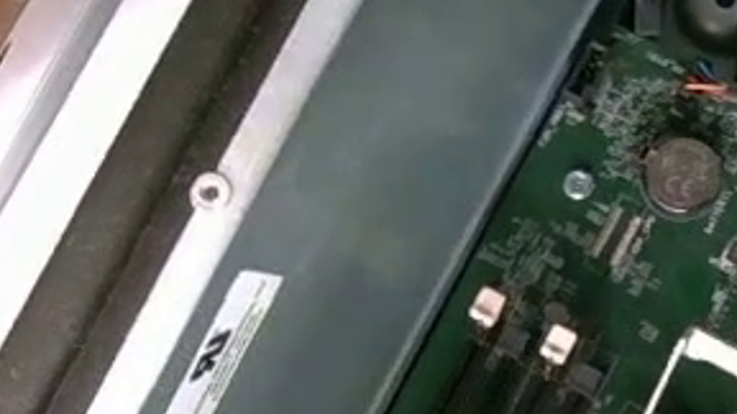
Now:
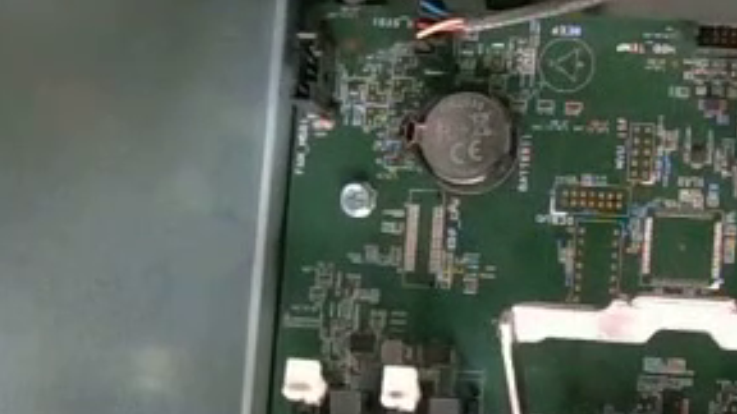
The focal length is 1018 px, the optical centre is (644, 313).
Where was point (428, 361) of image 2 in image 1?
[583, 333]
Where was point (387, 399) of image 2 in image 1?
[546, 349]
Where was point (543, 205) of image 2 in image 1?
[718, 251]
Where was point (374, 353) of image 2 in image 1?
[539, 308]
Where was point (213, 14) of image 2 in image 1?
[549, 10]
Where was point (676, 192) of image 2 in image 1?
out of view
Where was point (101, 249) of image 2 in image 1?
[421, 159]
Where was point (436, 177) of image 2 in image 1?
[647, 195]
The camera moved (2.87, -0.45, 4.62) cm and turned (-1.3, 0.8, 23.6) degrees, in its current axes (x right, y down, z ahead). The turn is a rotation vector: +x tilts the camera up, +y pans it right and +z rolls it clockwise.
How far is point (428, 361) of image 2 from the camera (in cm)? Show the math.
Same point in image 1: (583, 333)
Lens distortion: small
Without the rotation = (583, 333) rotated by (1.3, -0.8, -23.6) degrees = (578, 336)
Disparity in x = 578 − 428 = 150 px
Pixels from centre = 578 − 644 = -66 px
Depth = (focal length × move right − pixels from centre × move ahead) ÷ disparity = (1018 × 2.87 − (-66) × 4.62) ÷ 150 = (2921.66 − (-304.92)) ÷ 150 = 3226.58 ÷ 150 = 21.5 cm
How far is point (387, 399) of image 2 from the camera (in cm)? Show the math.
Same point in image 1: (546, 349)
Lens distortion: small
Without the rotation = (546, 349) rotated by (1.3, -0.8, -23.6) degrees = (550, 366)
Disparity in x = 550 − 387 = 163 px
Pixels from centre = 550 − 644 = -94 px
Depth = (focal length × move right − pixels from centre × move ahead) ÷ disparity = (1018 × 2.87 − (-94) × 4.62) ÷ 163 = (2921.66 − (-434.28)) ÷ 163 = 3355.94 ÷ 163 = 20.6 cm
